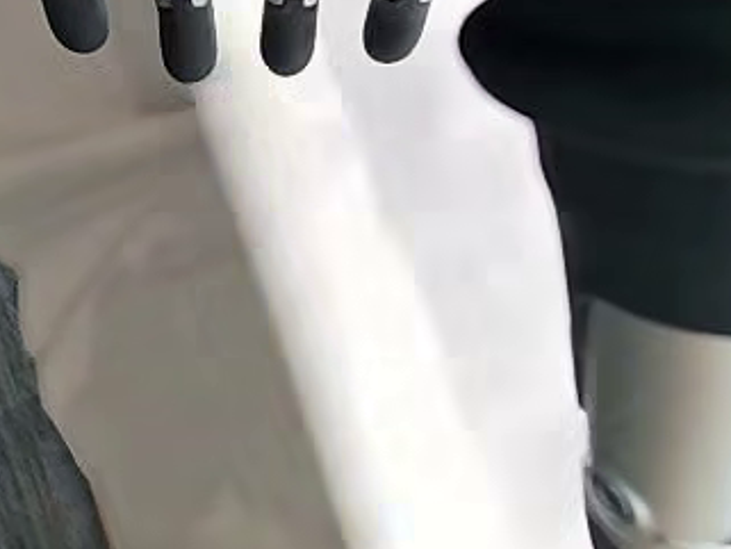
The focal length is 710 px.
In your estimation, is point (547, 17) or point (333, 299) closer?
point (547, 17)

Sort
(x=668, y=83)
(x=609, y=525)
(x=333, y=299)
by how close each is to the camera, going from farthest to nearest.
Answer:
(x=333, y=299) → (x=609, y=525) → (x=668, y=83)

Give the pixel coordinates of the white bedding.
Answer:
(292, 383)

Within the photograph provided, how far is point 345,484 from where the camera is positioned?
0.840 feet

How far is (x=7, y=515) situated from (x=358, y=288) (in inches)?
19.30

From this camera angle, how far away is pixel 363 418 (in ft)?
0.829

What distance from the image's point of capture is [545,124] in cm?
6.3

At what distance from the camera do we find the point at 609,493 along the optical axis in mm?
85

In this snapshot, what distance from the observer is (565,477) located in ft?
1.000

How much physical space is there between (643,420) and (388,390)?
0.186 meters

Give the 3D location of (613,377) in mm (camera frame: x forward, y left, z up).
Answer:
(75, -24, -10)

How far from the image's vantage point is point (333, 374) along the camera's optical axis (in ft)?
0.814

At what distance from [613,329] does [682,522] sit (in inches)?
0.92

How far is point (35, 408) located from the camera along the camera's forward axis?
60.8 cm

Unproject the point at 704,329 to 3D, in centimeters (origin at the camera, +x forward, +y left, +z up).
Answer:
(6.6, -2.9, -0.4)

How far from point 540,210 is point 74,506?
511 mm

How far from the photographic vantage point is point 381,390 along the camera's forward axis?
0.257 metres

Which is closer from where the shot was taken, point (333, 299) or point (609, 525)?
point (609, 525)
